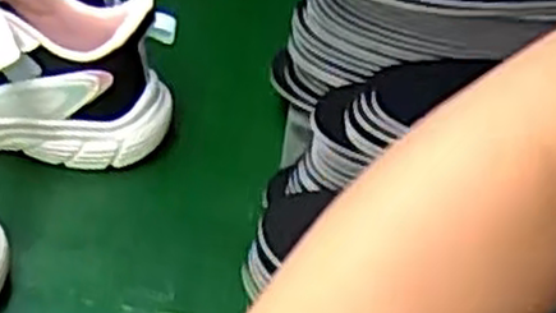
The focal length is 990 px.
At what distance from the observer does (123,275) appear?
0.606 meters

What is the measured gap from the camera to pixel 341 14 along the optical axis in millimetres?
647

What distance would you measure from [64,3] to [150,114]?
93 millimetres

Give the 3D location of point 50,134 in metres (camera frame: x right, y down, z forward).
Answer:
(-0.149, -0.014, 0.639)

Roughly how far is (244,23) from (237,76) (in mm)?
51

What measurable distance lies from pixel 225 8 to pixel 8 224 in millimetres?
267

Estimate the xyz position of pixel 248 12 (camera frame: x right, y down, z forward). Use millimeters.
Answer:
(-24, -113, 783)

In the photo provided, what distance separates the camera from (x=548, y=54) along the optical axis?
0.951 ft

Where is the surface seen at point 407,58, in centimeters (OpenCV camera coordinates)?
(8.1, -6.2, 63.9)

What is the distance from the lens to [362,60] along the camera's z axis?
64.8 cm

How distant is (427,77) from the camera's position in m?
0.601

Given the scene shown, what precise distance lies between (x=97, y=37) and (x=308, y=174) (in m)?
0.176

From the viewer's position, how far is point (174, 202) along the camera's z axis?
0.674 meters

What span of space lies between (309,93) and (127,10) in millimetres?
133

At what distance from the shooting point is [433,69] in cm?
60.5

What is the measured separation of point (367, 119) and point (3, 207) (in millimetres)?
236

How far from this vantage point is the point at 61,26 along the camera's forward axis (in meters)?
0.667

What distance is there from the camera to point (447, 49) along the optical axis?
0.626 metres
